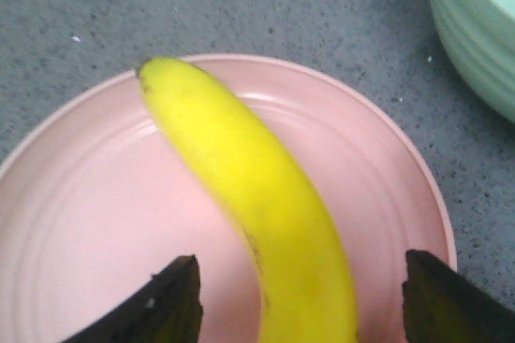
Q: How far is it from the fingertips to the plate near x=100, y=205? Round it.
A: 14 centimeters
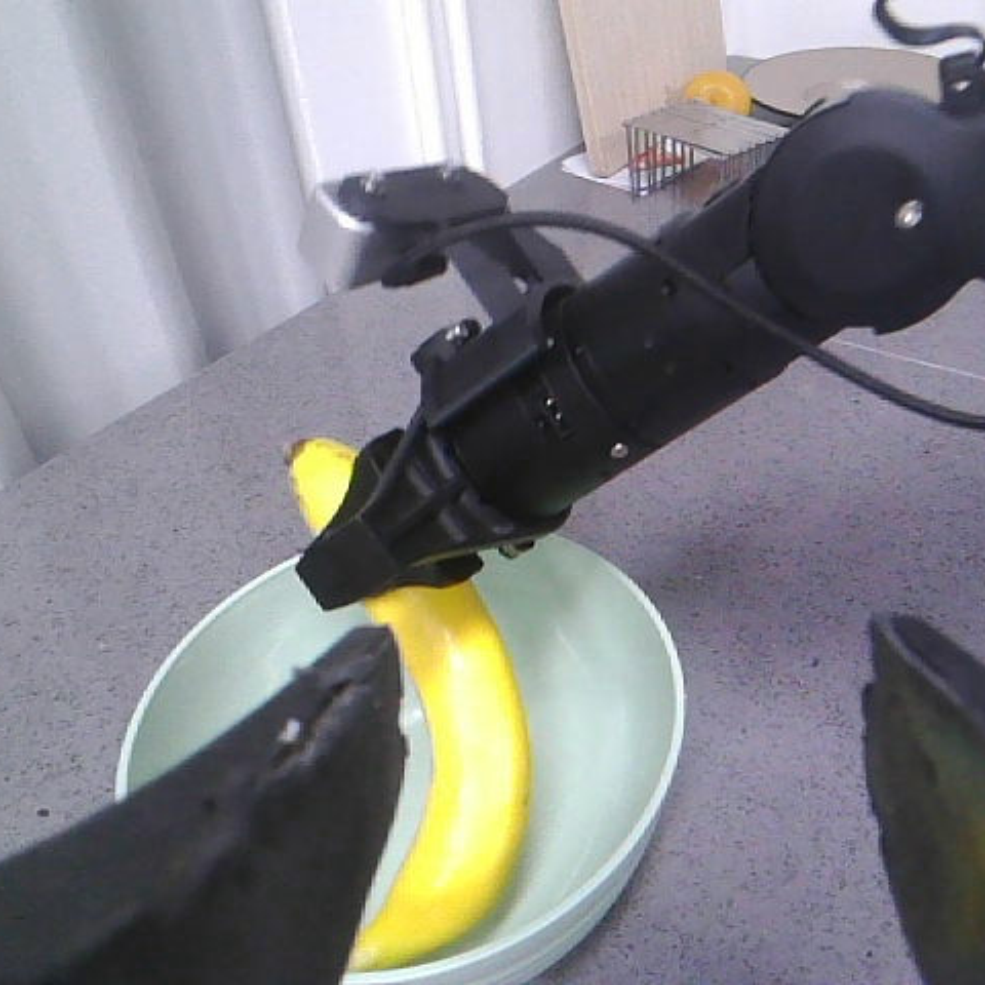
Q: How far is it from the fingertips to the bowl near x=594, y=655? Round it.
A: 32 centimeters
